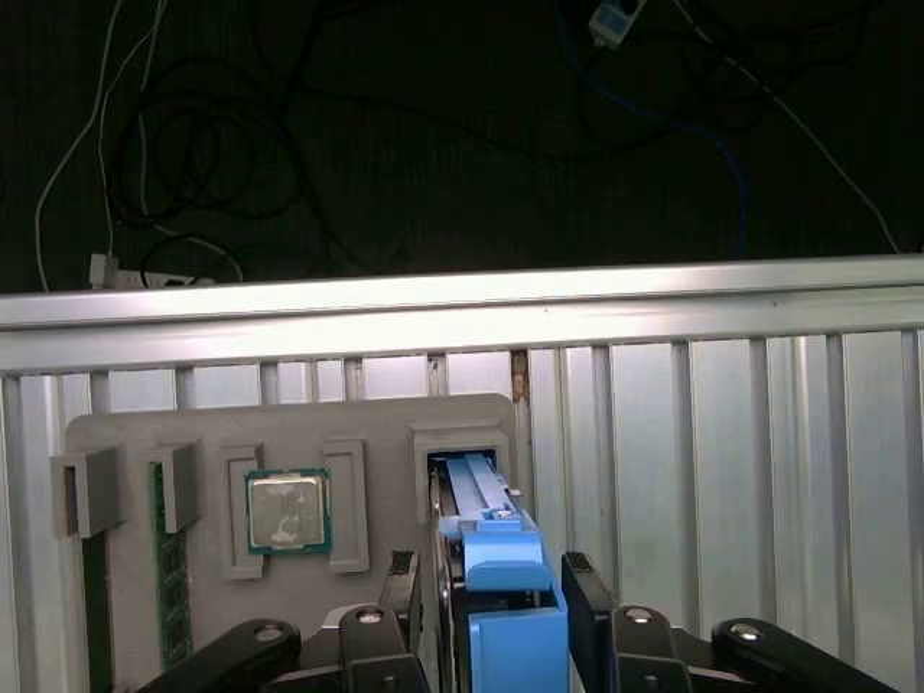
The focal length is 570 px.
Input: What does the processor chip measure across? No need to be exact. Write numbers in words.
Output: four centimetres
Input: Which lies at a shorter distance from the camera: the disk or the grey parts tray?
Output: the disk
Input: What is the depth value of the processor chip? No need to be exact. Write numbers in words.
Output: twenty-five centimetres
